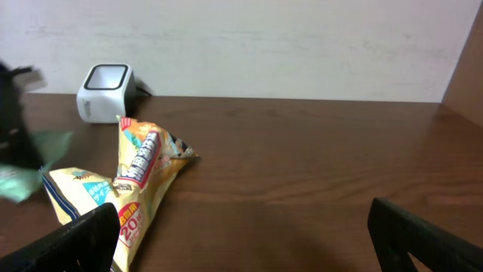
Question: Relative to where the hand is now, is the packet at 155,153 left or right?
Answer: left

Question: Give the along-axis distance from the fingertip plane to the packet at 155,153. [millimeters]
Answer: 175

